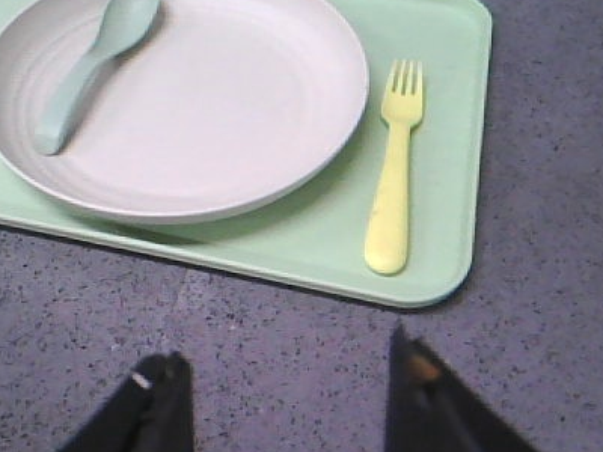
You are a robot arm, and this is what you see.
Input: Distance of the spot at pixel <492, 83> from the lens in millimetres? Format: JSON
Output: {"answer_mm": 480}
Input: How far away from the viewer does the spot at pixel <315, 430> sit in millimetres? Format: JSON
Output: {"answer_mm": 328}
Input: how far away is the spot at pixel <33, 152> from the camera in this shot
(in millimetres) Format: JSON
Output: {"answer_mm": 416}
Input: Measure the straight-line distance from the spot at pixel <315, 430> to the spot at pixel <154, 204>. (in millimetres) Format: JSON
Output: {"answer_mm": 150}
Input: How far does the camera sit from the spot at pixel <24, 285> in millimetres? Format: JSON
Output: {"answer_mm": 368}
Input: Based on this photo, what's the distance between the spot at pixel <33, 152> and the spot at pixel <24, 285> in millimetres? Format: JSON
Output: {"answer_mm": 88}
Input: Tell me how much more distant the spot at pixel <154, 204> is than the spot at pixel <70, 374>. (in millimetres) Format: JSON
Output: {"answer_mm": 60}
